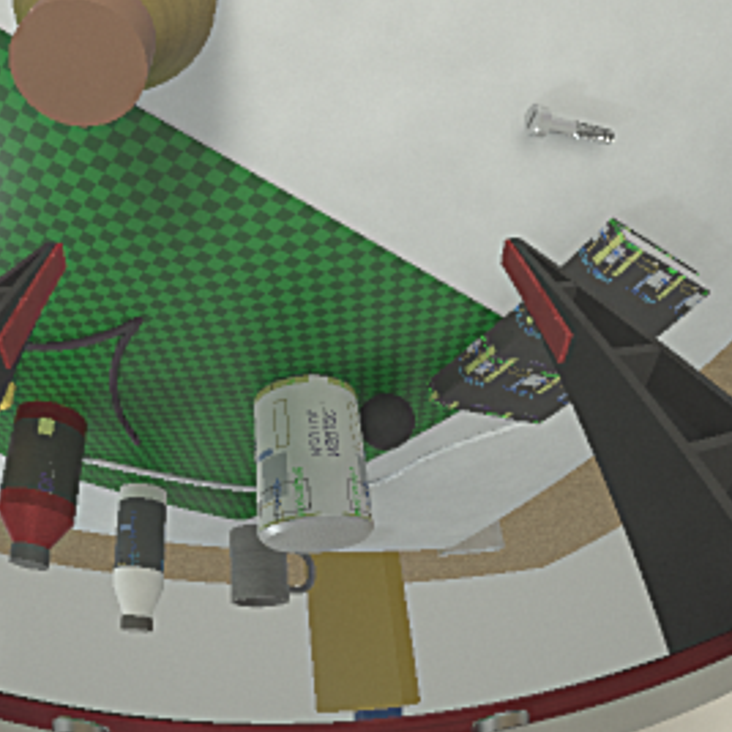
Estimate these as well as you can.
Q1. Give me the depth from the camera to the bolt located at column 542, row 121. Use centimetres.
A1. Depth: 24.2 cm.

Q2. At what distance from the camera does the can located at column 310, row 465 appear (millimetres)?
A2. Close to 366 mm.

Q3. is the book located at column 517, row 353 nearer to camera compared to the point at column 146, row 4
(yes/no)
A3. No.

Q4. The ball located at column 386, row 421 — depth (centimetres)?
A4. Estimated at 41.8 cm.

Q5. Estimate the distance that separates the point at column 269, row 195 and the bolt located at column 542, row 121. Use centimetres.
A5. Around 13.4 cm.

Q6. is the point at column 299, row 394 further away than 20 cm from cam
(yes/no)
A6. Yes.

